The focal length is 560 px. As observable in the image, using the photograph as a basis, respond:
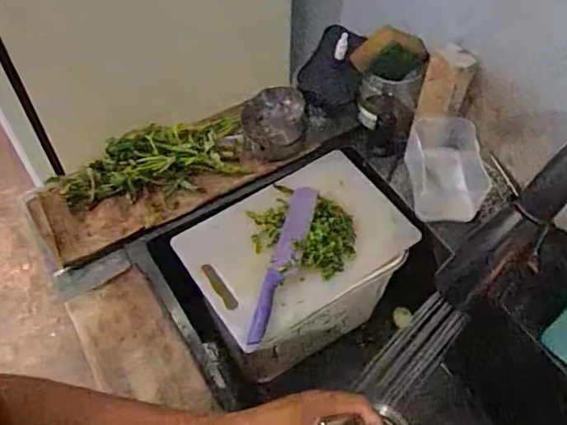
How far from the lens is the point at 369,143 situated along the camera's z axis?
0.870 meters

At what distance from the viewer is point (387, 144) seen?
0.866 meters

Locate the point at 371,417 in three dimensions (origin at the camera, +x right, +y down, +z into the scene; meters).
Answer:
(0.080, 0.187, 0.504)

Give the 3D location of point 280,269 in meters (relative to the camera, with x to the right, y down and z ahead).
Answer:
(-0.004, 0.075, 0.728)

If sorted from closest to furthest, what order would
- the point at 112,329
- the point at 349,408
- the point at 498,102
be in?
the point at 349,408 < the point at 112,329 < the point at 498,102

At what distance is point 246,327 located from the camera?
690 millimetres

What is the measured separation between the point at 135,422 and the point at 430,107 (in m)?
0.588

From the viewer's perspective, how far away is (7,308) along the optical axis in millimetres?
1817

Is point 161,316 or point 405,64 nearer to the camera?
point 161,316

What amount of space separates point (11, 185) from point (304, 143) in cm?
159.8

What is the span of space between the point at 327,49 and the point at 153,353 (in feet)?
1.684

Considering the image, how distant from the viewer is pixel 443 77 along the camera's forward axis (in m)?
0.795

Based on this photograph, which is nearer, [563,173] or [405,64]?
[563,173]

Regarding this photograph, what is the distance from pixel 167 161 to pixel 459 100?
43.1cm

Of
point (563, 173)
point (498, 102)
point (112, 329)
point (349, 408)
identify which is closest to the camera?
point (563, 173)

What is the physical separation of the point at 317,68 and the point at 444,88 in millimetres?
201

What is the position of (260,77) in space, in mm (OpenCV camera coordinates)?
(-33, -193, 791)

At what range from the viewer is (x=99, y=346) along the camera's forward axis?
672 millimetres

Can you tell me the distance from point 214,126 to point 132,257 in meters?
0.246

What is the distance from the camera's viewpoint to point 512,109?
2.507ft

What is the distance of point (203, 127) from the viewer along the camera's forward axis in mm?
872

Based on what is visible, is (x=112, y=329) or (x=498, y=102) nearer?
(x=112, y=329)

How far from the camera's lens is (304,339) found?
0.929 m
